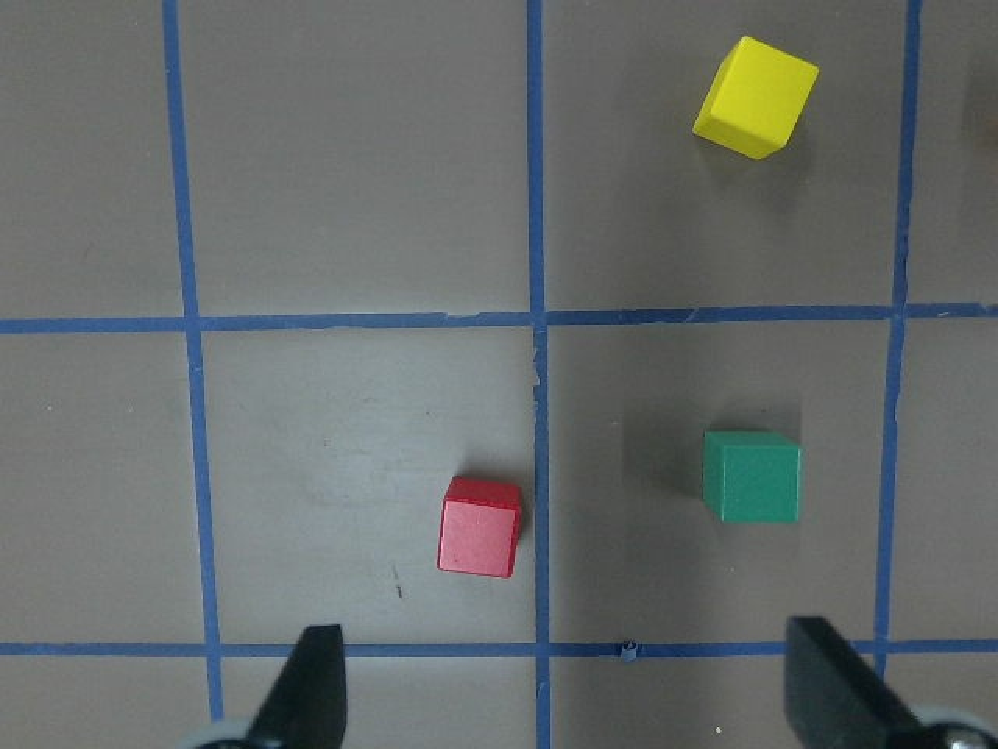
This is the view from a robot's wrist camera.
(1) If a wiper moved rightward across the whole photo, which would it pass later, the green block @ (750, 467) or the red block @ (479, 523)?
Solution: The green block
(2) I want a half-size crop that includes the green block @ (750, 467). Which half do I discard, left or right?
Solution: Left
